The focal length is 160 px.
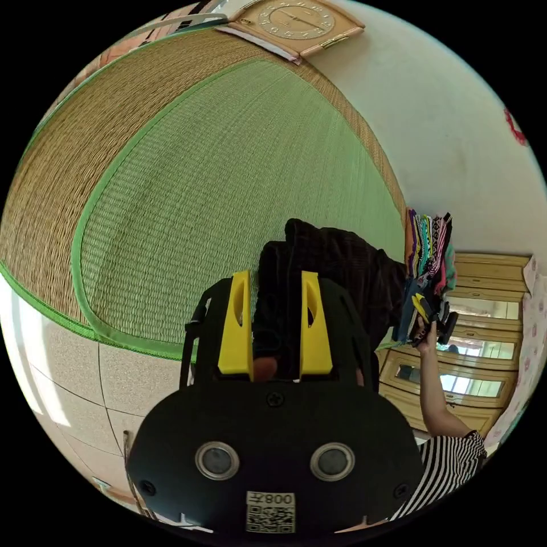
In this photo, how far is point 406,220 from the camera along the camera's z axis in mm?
969

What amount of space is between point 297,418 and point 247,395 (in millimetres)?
20

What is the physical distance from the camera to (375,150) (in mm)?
572

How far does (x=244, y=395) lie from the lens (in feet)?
0.16

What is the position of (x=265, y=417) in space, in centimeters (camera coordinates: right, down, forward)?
(-0.4, 4.6, 4.2)

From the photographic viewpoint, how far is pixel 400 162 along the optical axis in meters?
0.68

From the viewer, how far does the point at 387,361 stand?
1570mm

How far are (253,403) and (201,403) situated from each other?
0.02m

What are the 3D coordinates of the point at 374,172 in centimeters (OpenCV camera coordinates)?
(42.8, -46.7, 53.6)

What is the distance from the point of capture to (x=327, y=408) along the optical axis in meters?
0.04

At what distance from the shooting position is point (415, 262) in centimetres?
91.8

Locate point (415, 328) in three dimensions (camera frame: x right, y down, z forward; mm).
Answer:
(1303, 462, 1129)

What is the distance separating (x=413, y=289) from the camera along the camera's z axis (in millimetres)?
925

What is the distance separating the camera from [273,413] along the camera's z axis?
1.69 inches
